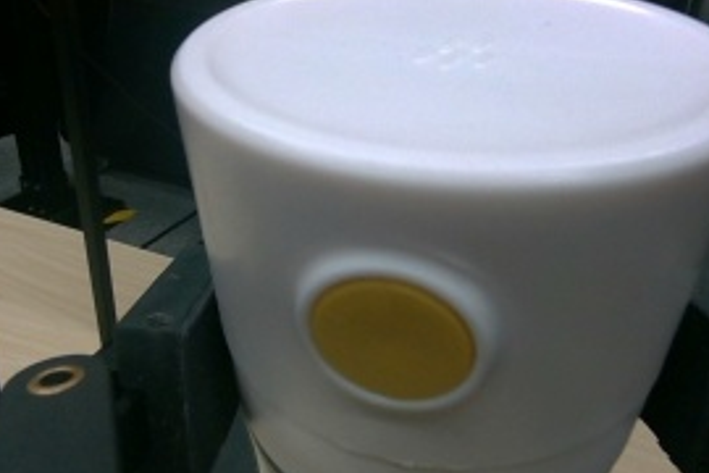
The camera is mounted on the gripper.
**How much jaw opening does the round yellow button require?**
15mm

